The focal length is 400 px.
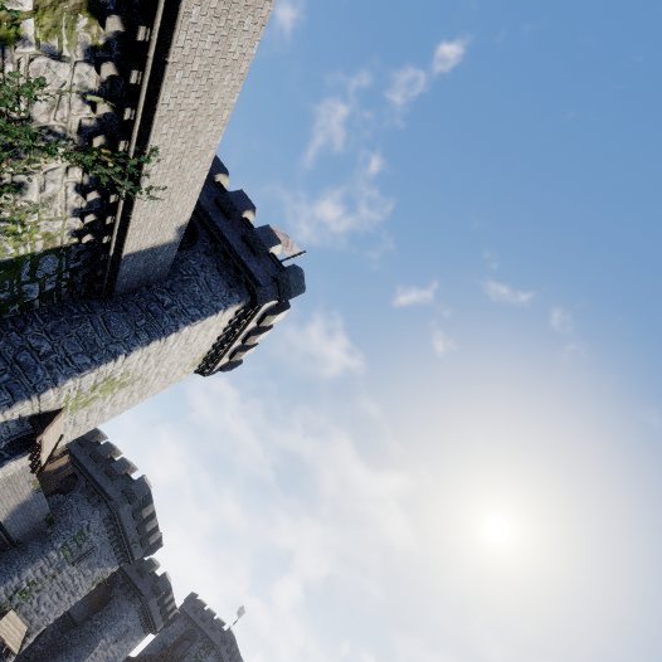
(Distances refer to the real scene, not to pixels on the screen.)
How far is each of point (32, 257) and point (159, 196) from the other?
4.28 metres

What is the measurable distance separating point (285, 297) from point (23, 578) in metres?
29.9

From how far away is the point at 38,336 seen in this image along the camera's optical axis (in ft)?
48.9

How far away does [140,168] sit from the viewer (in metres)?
11.6

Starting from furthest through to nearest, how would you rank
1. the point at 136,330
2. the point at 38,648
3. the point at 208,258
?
the point at 38,648 > the point at 208,258 > the point at 136,330

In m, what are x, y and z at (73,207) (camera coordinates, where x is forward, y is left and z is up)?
(12.04, 7.64, 3.66)

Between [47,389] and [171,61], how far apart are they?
458 inches

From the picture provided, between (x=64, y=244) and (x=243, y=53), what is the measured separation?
8.17 metres

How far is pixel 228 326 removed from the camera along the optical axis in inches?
886

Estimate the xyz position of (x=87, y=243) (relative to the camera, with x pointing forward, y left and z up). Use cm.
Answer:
(1385, 833, 297)

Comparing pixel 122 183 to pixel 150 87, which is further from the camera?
pixel 122 183

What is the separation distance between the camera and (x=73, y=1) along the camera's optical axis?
7677mm

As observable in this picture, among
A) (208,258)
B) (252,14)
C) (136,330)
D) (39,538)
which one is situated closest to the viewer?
(252,14)

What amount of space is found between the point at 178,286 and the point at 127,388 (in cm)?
602

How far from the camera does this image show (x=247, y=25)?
988cm

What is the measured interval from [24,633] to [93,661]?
1585 cm

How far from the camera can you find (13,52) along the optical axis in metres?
7.76

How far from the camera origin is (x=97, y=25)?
8.28m

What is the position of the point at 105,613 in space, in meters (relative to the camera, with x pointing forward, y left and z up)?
(44.60, 25.06, -31.12)

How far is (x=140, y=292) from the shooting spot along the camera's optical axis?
17.8 m

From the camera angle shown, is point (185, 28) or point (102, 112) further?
point (102, 112)

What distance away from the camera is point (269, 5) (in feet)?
32.1

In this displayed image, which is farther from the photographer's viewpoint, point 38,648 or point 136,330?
point 38,648
